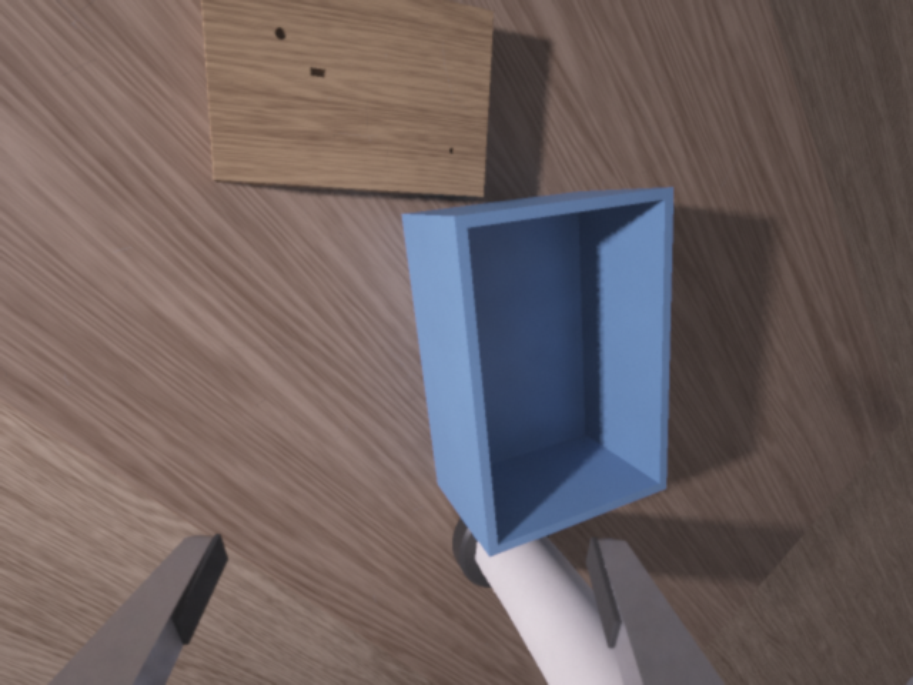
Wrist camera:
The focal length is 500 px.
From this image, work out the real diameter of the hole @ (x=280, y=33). 0.6 cm
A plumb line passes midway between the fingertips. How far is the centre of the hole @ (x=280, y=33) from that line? 16.2 cm
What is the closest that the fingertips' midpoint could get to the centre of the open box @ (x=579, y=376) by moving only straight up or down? 17.0 cm
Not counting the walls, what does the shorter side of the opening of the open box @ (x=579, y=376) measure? 13.7 cm
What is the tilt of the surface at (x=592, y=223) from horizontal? 90°
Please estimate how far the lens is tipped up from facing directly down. 27°
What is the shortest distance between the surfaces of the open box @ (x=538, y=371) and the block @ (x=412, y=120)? 0.6 cm
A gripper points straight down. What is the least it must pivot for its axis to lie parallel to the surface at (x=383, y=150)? 90°
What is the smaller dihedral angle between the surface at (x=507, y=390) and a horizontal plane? 0°
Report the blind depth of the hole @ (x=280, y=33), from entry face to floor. 0.6 cm
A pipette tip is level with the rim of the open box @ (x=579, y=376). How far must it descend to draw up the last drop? 9.2 cm
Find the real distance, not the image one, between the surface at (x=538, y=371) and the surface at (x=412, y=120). 22.1 cm
